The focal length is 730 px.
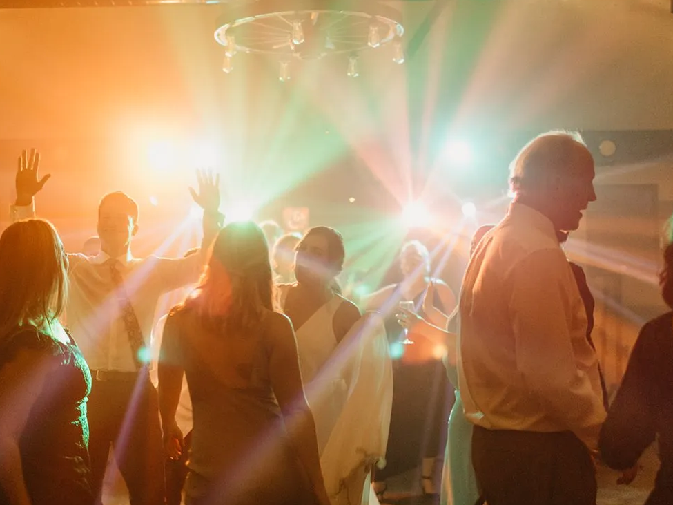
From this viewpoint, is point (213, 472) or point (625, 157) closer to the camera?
point (213, 472)

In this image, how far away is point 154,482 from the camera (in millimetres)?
3206

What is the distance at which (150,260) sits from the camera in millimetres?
3446

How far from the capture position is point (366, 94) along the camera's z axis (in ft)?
26.2

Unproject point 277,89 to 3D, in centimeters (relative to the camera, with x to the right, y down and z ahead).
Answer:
(-65, -178, 799)

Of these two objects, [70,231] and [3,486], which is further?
[70,231]

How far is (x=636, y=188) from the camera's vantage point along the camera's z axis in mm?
8264

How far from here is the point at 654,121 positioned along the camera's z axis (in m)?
8.07

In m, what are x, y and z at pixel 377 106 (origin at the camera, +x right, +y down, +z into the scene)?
(0.43, -1.58, 8.02)

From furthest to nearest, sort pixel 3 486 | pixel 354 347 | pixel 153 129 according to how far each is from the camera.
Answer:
pixel 153 129, pixel 354 347, pixel 3 486

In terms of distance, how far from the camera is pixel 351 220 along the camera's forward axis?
8.45 m

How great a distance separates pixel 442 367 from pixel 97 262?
3.30 metres

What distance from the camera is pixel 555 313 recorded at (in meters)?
2.13

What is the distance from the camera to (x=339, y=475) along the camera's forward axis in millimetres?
3210

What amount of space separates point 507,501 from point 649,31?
713 cm

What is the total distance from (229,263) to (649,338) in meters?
1.17

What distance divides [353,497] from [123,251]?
1.55 meters

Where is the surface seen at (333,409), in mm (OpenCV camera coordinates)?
(-15, 716, 3362)

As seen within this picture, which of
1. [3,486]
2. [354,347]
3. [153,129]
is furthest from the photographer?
[153,129]

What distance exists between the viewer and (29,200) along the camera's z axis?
117 inches

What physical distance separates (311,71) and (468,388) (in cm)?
606

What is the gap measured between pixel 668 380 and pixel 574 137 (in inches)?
32.1

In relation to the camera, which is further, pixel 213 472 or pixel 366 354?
pixel 366 354
